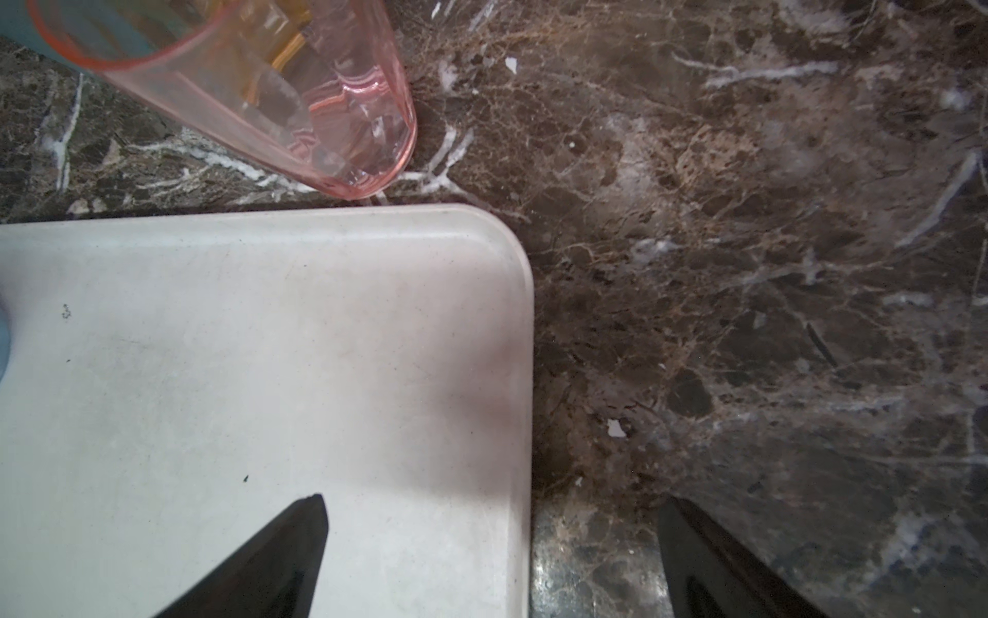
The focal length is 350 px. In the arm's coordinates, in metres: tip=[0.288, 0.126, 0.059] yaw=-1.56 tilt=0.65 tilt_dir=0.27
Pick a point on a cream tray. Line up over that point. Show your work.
Cream tray: pixel (213, 348)
Where the gripper would land: (510, 475)
Error right in the picture ≈ -0.147 m
Error up in the picture ≈ 0.046 m
Picture right, in the arm's axes = (cos(yaw), sin(yaw)) = (cos(-1.56), sin(-1.56)) = (0.011, -1.000)
Picture up, in the arm's axes = (-sin(yaw), cos(yaw)) = (1.000, 0.011)
Move = error right × picture right + error up × picture up = -0.147 × (0.011, -1.000) + 0.046 × (1.000, 0.011) = (0.044, 0.148) m
New position = tip + move = (0.288, 0.126) + (0.044, 0.148) = (0.332, 0.274) m
Distance to move = √(0.044² + 0.148²) = 0.154 m
Lined up already (within 0.02 m)? 0.154 ≥ 0.02, so no
